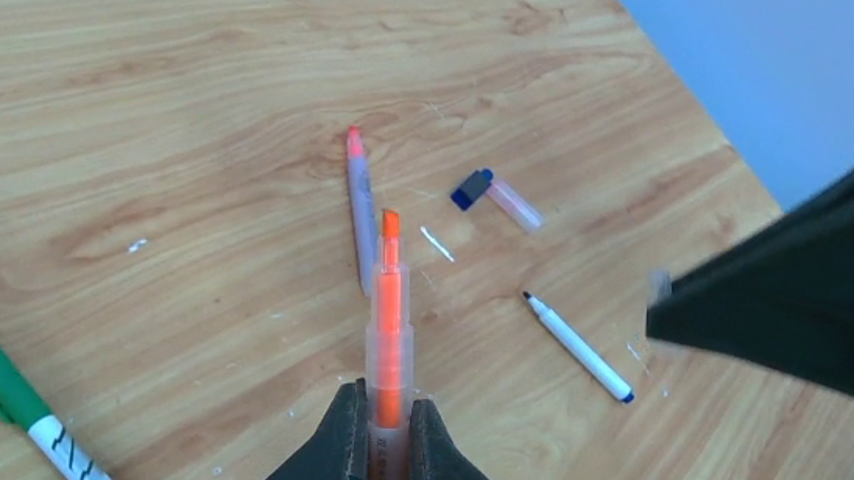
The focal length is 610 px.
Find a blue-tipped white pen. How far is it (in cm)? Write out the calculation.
Location: (591, 360)
Edge pixels: (523, 292), (631, 400)
Span in pixels = √((631 − 523)² + (400 − 292)²) = 153 px
Actual span ≈ 8.8 cm
Distance from the camera = focal length × actual span ÷ span in pixels = 610 × 8.8 ÷ 153 = 35.1 cm
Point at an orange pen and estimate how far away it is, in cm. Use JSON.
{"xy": [390, 332], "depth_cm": 12.3}
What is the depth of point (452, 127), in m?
0.387
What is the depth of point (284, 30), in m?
0.355
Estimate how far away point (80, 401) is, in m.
0.226
